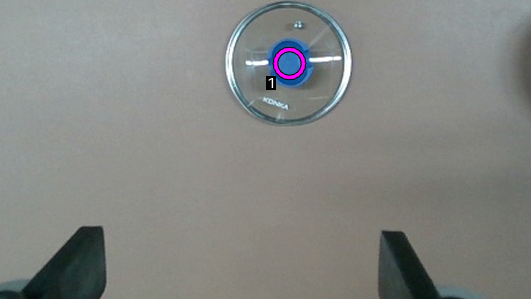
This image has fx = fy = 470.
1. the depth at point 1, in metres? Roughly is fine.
0.60 meters.
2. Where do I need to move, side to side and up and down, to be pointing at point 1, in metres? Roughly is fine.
0.03 meters right, 0.05 meters up.
